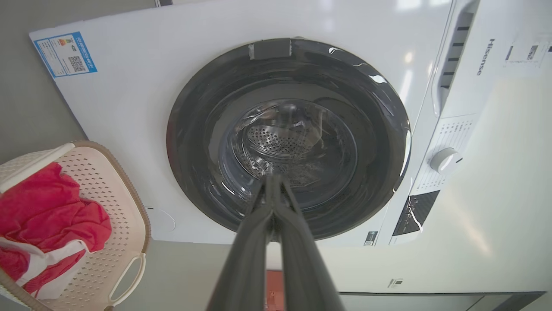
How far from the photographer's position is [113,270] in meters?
0.419

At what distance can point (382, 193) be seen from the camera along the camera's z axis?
1.422 feet

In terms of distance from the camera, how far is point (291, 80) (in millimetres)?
337

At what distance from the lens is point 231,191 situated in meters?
0.500

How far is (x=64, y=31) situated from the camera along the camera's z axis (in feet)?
1.091

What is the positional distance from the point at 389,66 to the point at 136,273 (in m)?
0.623

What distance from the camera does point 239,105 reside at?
38.1 centimetres

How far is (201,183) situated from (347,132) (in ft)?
1.088

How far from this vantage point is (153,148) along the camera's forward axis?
0.447m

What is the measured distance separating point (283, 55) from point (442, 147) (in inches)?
14.52

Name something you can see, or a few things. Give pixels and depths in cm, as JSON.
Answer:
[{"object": "basket", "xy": [125, 216], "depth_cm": 46.4}]

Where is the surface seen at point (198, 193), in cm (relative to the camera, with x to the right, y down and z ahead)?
(-17.5, 10.6, 48.1)

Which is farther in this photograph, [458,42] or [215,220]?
[215,220]

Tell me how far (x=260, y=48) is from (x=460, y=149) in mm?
439

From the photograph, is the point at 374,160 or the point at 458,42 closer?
the point at 458,42

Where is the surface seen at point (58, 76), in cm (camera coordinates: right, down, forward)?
(-40.9, -13.4, 37.5)

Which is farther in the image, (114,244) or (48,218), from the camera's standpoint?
(114,244)

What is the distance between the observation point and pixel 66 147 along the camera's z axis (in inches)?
12.14
